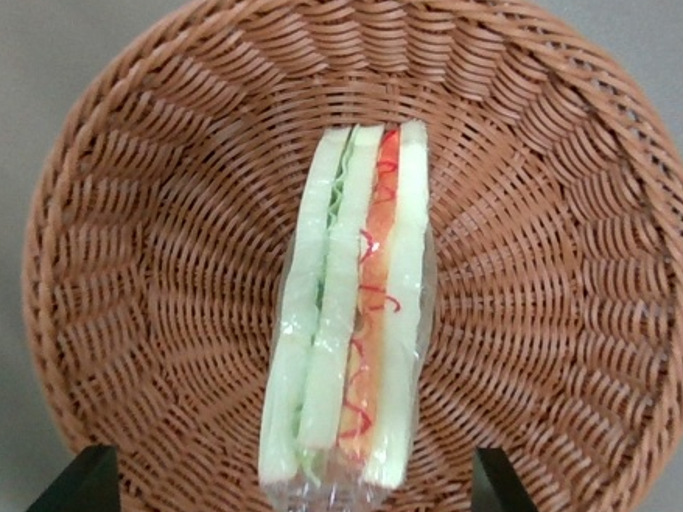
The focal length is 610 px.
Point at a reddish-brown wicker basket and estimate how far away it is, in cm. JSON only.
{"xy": [154, 224], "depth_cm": 30.0}
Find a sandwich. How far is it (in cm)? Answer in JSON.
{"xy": [350, 301], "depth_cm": 21.1}
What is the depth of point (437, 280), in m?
0.281
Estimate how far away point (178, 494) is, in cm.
30.1
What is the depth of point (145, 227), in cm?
30.1
